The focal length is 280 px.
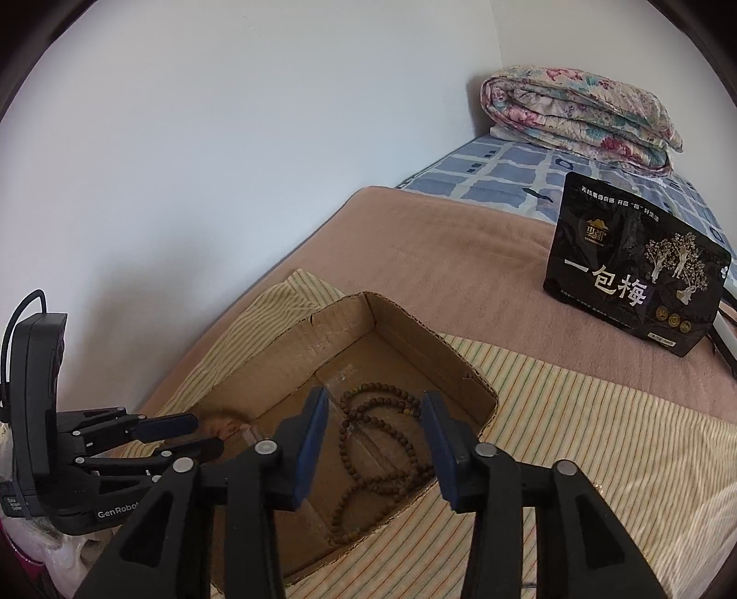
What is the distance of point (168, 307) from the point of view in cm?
33.5

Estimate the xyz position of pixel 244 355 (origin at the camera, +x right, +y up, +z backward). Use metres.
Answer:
(-0.157, -0.043, -0.325)

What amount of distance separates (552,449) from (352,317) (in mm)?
227

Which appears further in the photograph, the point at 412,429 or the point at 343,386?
the point at 343,386

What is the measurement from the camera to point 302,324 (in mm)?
257

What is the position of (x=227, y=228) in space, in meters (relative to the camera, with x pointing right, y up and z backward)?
(-0.216, 0.137, -0.368)

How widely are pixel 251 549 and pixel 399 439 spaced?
0.20 meters

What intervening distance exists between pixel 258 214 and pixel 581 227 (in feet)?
1.45

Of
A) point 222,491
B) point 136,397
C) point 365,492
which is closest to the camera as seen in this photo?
point 222,491

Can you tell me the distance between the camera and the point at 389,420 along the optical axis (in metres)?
0.24

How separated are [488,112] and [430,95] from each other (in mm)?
295

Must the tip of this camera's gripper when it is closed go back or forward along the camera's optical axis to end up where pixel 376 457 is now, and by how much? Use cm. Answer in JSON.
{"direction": "forward", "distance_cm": 8.9}

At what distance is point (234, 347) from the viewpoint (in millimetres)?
337

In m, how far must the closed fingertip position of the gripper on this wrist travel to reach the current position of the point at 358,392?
0.13

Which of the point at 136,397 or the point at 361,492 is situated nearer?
the point at 361,492

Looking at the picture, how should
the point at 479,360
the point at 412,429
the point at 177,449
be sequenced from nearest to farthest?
the point at 177,449 → the point at 412,429 → the point at 479,360

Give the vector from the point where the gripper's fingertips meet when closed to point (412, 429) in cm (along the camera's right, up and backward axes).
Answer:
(3.3, -5.6, -9.7)

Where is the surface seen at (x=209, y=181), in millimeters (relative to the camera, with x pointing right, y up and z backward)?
(-227, 193, -314)

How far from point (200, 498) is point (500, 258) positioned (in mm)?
398

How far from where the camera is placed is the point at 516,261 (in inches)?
13.61

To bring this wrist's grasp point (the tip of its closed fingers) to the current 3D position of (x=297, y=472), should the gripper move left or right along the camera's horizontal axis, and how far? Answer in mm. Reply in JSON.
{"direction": "left", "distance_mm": 22}

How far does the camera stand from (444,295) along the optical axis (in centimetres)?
33.1

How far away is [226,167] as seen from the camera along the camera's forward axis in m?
0.32

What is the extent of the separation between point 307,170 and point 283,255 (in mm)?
157

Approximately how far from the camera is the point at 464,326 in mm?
296

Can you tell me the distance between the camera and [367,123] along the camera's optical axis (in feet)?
1.58

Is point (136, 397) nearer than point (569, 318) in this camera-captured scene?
No
